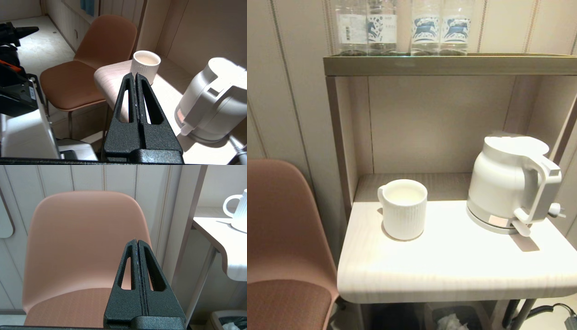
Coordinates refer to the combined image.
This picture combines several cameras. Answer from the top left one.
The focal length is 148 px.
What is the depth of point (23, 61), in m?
1.957
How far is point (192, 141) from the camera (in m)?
0.407
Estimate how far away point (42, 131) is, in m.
0.310
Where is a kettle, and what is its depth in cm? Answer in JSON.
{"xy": [216, 100], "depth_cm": 27.1}
